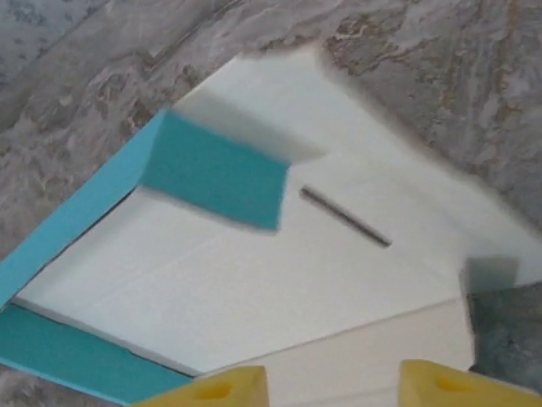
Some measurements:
From the look of it, pixel x=158, y=403 is 7.8 cm from the camera.
From the look of it, pixel x=360, y=321 is 23.8 cm from the camera.
From the look of it, pixel x=284, y=45 is 35.2 cm from the camera.
From the look of it, pixel x=18, y=61 is 73.5 cm from the camera.
